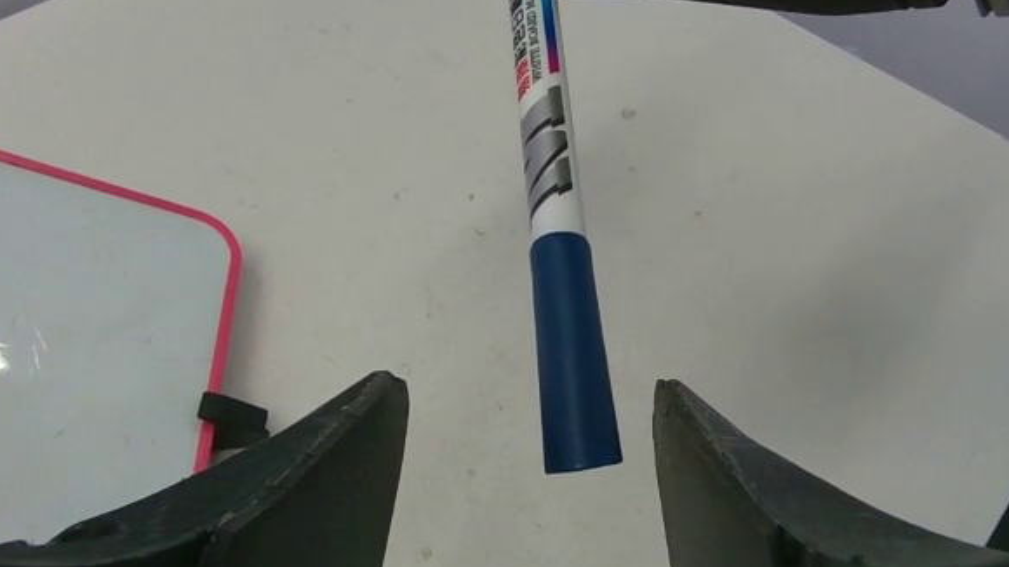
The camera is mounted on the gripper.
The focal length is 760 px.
longest side of the blue marker cap: 4 cm
measured depth of the blue marker cap: 12 cm
the blue marker cap grip opening: 1 cm
